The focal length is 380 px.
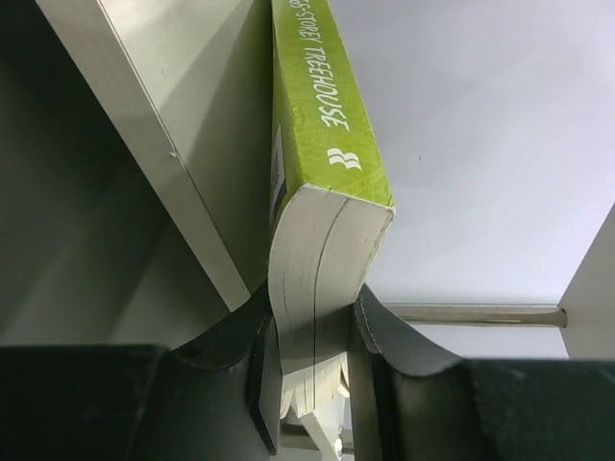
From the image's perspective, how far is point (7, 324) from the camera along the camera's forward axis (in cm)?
12.5

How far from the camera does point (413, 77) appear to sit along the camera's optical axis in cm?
49.9

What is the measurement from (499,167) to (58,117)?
593 millimetres

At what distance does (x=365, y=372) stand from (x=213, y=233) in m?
0.086

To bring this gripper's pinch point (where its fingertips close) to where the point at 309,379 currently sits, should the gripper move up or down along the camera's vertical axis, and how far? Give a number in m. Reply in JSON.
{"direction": "down", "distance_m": 0.032}

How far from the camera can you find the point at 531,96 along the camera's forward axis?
1.638 ft

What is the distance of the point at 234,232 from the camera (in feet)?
0.501

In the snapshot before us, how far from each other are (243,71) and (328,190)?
107 millimetres

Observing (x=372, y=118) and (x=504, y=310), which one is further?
(x=372, y=118)

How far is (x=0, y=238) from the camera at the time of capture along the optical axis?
4.85 inches

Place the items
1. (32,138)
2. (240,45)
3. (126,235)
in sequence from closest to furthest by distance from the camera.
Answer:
(32,138) → (240,45) → (126,235)

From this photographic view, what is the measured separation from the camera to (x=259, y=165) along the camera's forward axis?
7.11 inches

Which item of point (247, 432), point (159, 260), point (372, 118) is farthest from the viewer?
point (372, 118)

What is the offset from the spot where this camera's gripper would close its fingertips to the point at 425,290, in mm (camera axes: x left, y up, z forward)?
(-251, -114, 690)

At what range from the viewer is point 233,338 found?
0.082 m

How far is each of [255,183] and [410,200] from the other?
0.522 metres

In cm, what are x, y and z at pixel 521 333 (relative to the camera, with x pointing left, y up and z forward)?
(-45.0, -22.1, 80.1)

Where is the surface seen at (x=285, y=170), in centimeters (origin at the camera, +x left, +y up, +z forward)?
(0.7, 1.6, 9.9)

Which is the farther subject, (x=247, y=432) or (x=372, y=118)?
(x=372, y=118)

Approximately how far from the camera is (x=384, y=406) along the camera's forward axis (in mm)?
56

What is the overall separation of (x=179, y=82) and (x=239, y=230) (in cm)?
6.2

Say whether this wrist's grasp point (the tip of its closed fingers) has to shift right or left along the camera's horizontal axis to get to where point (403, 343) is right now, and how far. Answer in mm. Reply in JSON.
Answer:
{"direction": "right", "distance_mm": 18}

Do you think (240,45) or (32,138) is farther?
(240,45)

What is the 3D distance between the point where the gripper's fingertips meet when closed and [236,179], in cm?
5.3

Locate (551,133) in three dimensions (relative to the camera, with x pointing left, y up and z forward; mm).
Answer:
(-343, 141, 534)

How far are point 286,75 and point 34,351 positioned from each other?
4.37 inches

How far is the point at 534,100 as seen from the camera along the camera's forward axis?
0.502 m
